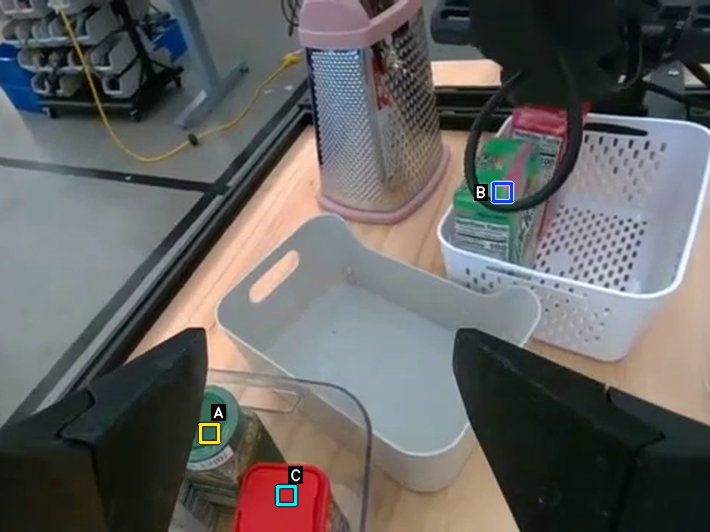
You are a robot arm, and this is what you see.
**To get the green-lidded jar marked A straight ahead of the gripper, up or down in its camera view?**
Down.

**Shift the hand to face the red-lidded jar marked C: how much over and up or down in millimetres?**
13 millimeters to the left / 139 millimeters down.

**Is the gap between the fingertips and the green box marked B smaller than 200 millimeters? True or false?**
False.

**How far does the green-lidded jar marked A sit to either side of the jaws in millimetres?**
54 millimeters to the left.

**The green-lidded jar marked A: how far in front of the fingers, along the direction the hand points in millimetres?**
113 millimeters.

